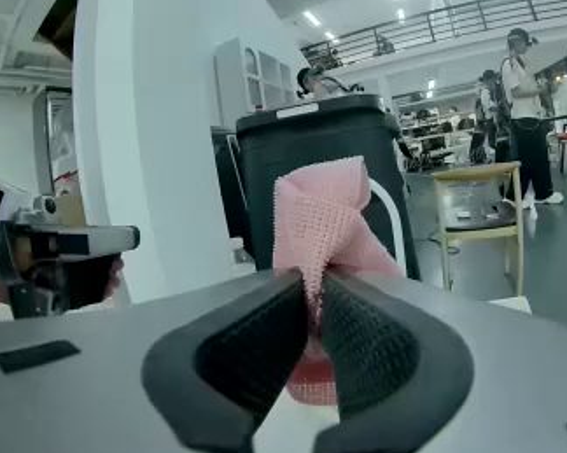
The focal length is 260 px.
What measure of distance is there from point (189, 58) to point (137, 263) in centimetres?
58.5

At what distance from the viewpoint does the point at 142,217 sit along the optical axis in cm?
62.9

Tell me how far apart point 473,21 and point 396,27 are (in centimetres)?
171.0

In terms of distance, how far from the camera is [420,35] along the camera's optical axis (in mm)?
4124

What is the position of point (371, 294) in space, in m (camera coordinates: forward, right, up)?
(0.087, 0.028, -0.023)

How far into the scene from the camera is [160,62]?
1.892ft

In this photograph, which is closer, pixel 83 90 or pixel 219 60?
pixel 83 90

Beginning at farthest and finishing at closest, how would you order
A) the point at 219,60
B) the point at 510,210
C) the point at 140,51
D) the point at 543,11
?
1. the point at 543,11
2. the point at 219,60
3. the point at 510,210
4. the point at 140,51

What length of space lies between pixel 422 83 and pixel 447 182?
5044 mm

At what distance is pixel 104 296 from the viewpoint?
0.929 ft

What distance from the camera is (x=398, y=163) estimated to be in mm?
813

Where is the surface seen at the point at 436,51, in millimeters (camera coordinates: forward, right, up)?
(4118, 3235, 3506)

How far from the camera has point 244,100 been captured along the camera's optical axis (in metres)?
1.952

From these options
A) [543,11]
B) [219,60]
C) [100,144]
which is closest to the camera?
[100,144]

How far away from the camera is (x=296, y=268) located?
0.111 m

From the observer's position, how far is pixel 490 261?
1.404m

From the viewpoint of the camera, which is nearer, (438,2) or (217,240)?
(217,240)

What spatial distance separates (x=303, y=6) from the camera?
12.329ft

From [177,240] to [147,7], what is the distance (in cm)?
61.9

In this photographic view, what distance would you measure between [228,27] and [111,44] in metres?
2.053

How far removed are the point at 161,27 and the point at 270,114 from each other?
0.410m

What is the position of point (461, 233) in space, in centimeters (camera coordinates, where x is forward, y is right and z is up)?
(107.0, 78.9, -7.6)

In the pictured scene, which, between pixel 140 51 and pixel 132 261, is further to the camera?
pixel 132 261
